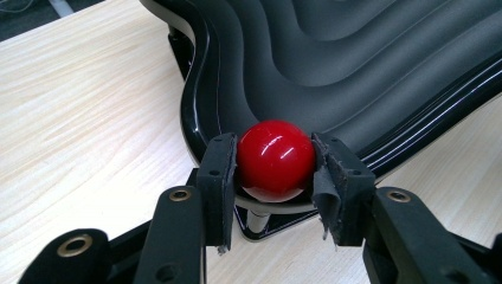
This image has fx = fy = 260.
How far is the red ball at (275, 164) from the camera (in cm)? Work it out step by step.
Actual size ≈ 3.1 cm
Edges: (275, 120), (275, 202)
Size in pixels = 202 - 120 = 82 px
Depth = focal length * actual size / size in pixels = 260 * 3.1 / 82 = 9.8 cm
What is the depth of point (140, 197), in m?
0.229
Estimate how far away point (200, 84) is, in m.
0.129
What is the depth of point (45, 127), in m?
0.263
